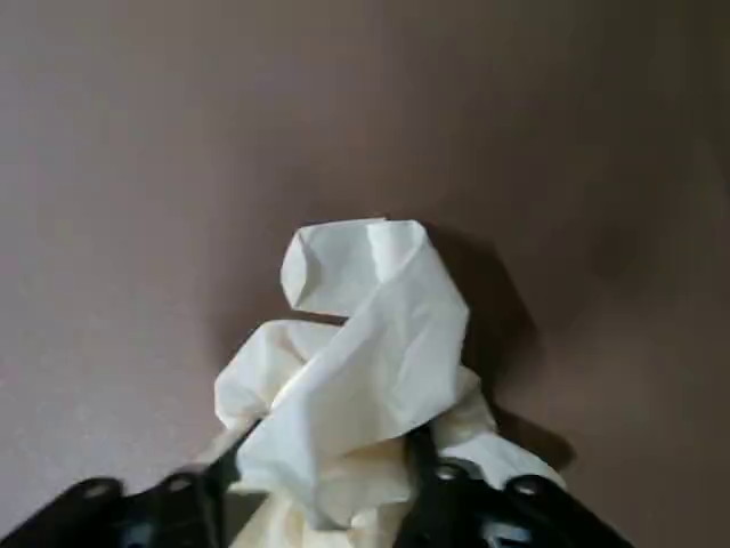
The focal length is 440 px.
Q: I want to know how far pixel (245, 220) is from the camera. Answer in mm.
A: 141
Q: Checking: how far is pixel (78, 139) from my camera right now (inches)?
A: 5.3
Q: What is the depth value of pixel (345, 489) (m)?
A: 0.111
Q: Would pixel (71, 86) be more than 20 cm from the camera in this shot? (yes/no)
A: No
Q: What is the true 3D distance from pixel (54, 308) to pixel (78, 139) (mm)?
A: 55
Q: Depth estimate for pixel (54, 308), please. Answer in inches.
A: 5.6
